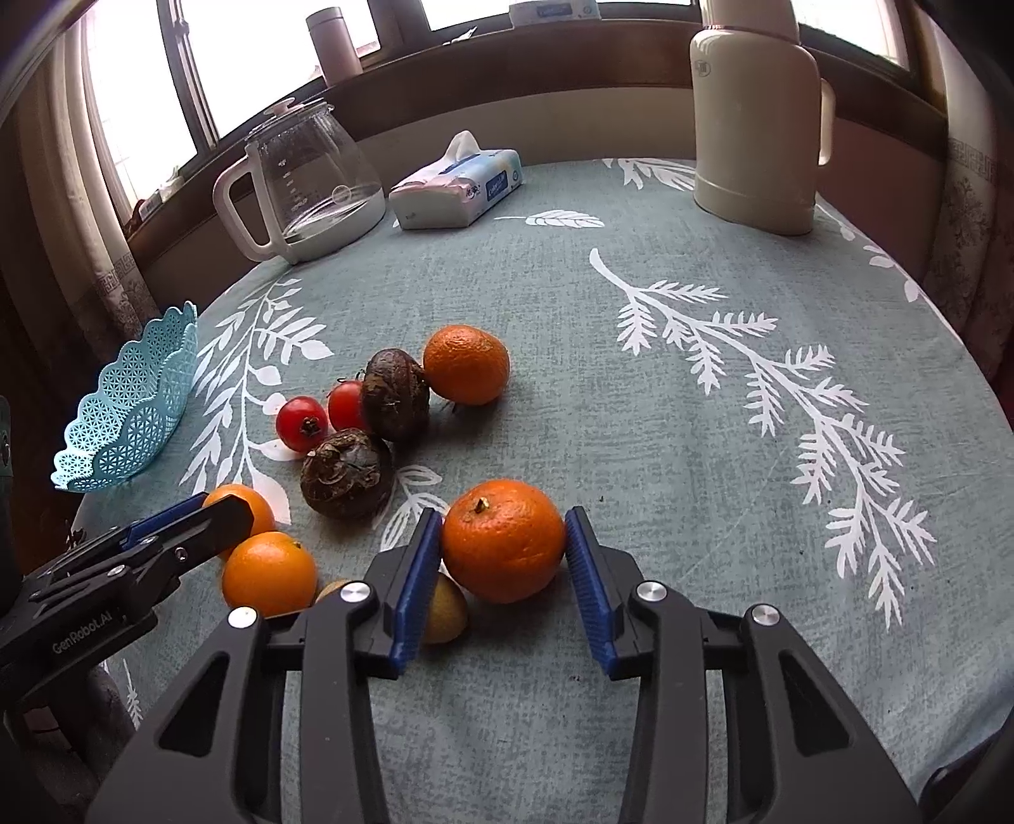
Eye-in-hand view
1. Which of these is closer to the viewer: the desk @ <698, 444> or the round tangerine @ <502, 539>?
the round tangerine
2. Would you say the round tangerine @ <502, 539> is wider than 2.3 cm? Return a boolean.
true
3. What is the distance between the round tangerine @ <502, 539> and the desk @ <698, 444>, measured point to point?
9.0 cm
